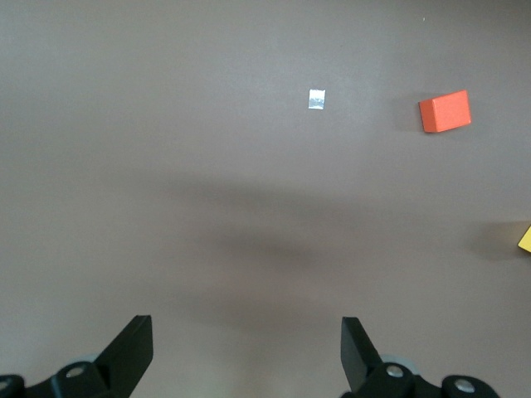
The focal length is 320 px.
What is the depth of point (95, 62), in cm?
51.9
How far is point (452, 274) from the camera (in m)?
0.564
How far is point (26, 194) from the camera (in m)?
0.578
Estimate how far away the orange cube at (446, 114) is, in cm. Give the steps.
Physical span ≈ 5.1 cm
Edges: (441, 95), (450, 129)
Apparent span = sqrt((450 - 441)^2 + (129 - 95)^2) = 35 px
Depth = focal length * physical span / apparent span = 320 * 5.1 / 35 = 46.6 cm
